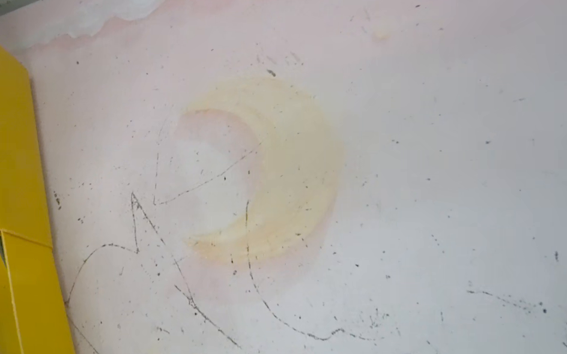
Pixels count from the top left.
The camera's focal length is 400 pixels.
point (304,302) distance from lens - 28.6cm
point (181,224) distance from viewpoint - 31.8cm
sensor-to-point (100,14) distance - 41.1cm
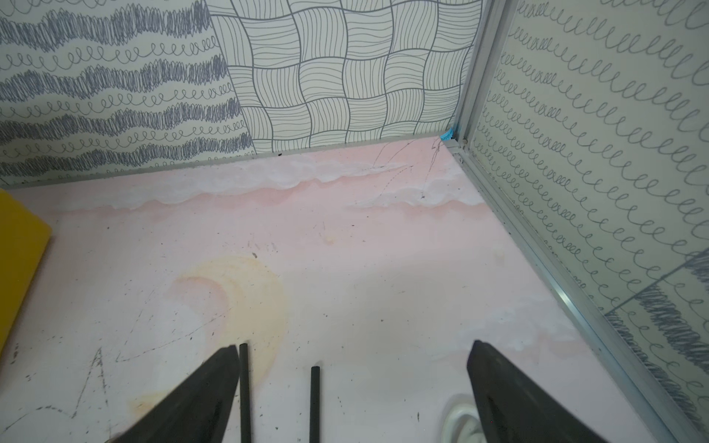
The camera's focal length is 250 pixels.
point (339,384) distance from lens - 21.0cm
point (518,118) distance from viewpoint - 37.1cm
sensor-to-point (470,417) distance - 18.7cm
